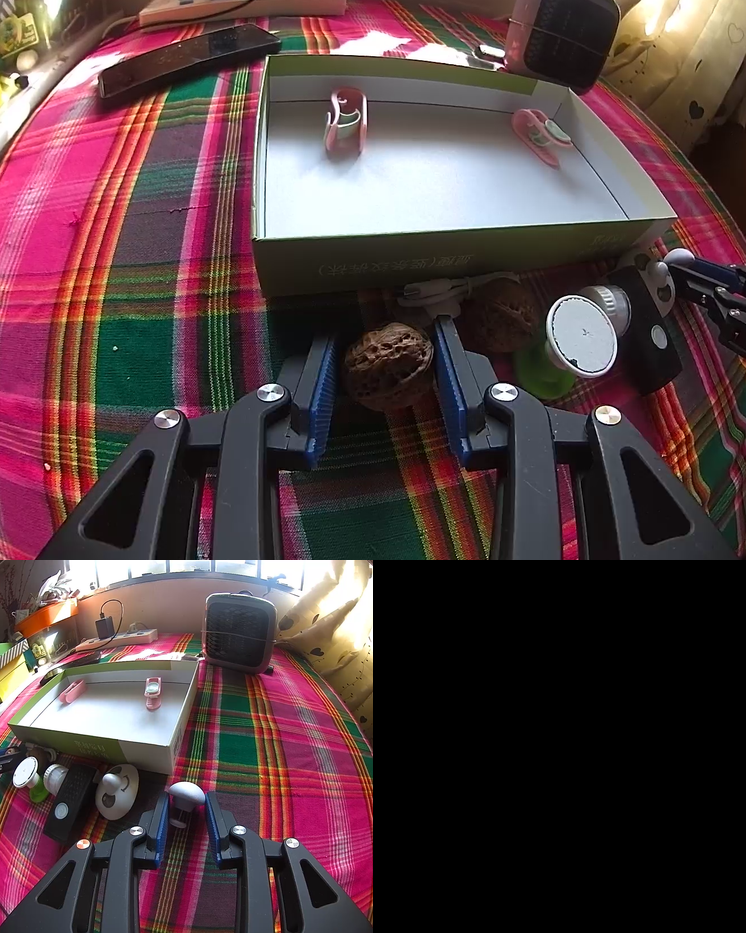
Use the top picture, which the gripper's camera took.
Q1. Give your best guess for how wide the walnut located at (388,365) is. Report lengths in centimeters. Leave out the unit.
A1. 3

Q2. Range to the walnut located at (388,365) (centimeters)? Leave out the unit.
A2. 10

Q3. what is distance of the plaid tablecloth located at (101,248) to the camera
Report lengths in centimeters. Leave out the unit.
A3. 12

